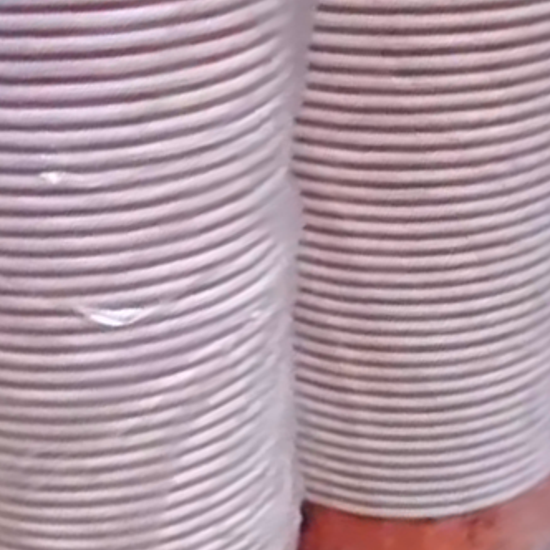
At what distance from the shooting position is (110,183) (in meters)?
0.427

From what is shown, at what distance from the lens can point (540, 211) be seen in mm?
561

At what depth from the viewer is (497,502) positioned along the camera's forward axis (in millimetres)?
616

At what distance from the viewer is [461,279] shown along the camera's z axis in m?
0.561

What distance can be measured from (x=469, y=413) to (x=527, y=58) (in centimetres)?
16.5

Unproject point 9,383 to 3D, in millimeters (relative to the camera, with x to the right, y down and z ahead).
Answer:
(-100, 41, 465)

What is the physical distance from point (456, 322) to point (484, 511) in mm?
107

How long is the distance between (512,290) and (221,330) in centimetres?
15.8

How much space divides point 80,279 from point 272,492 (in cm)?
15.7

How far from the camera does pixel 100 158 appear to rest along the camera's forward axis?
16.59 inches

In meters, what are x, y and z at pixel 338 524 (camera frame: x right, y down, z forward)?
(0.032, 0.125, 0.625)

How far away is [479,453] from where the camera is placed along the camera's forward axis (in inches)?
23.59

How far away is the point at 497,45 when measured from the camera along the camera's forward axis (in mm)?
514

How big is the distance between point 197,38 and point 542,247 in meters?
0.223

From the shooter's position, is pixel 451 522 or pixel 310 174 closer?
pixel 310 174

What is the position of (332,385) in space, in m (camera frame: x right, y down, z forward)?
(0.026, 0.051, 0.578)

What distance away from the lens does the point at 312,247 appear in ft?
1.807

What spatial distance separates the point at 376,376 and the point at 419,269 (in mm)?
55

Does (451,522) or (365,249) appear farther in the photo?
(451,522)

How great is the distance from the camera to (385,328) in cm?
56.8
